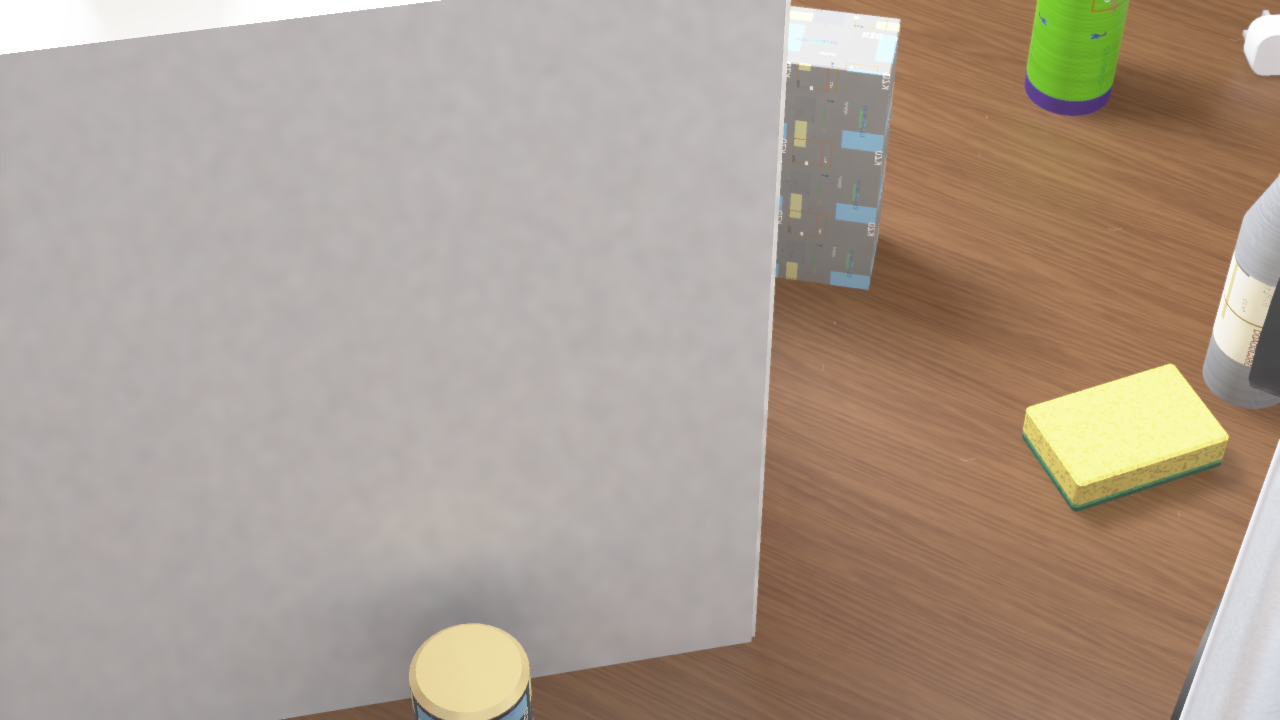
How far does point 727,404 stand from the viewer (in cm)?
116.3

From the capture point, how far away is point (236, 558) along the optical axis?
1176 millimetres

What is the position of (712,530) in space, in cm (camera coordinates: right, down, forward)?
(4.2, 9.9, 124.0)

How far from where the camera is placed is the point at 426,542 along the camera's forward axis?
1198 mm

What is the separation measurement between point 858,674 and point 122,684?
43.9cm

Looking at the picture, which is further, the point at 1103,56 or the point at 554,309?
the point at 1103,56

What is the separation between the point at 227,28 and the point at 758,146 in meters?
0.262

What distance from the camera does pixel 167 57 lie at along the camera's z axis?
927 millimetres

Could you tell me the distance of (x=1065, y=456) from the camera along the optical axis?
139.2 centimetres

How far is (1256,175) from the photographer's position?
162.3 cm

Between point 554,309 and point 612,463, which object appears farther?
point 612,463

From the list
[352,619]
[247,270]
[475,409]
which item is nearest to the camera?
[247,270]

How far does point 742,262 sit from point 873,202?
41.1cm

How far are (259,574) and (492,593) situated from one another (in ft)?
0.452

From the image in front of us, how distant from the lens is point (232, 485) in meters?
1.132

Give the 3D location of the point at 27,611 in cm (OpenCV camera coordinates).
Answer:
(-33.6, 13.8, 117.3)

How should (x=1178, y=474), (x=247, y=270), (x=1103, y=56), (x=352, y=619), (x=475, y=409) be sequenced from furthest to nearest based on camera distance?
(x=1103, y=56)
(x=1178, y=474)
(x=352, y=619)
(x=475, y=409)
(x=247, y=270)

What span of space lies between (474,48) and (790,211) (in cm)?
57.4

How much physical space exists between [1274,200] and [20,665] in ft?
2.665

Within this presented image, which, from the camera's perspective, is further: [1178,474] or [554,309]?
[1178,474]

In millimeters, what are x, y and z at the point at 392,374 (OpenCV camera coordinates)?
(-127, 7, 1096)

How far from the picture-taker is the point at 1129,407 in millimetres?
1422

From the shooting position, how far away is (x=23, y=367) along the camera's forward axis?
41.03 inches
